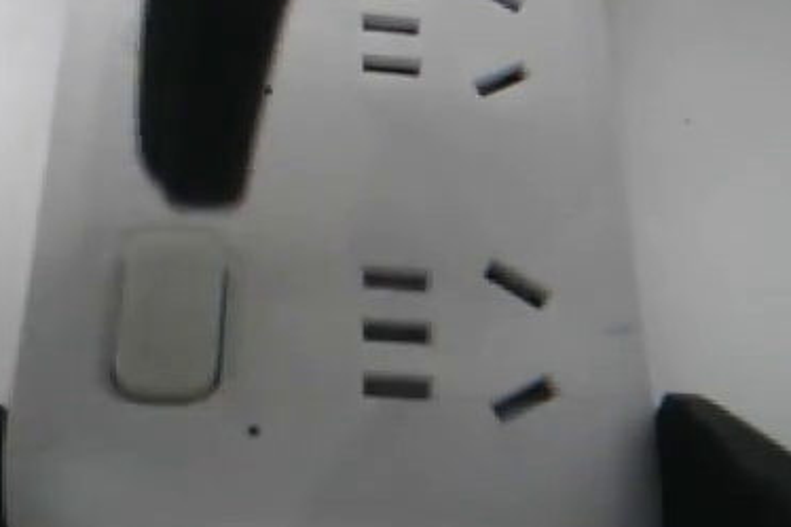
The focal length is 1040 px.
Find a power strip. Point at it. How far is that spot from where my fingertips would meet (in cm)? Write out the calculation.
Where the fingertips would meet: at (334, 518), depth ~ 12.0 cm
Power strip: at (345, 481), depth ~ 10.1 cm
Ahead = object depth - fingertip depth = 10.1 - 12.0 = -1.9 cm
Right of the fingertips ~ 0.1 cm
Down from the fingertips ~ -0.9 cm
Distance = sqrt(ahead**2 + right**2 + down**2) = sqrt((-1.9)**2 + 0.1**2 + (-0.9)**2) = 2.1 cm
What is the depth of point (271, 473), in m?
0.100
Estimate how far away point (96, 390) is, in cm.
10.2
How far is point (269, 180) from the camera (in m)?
0.113
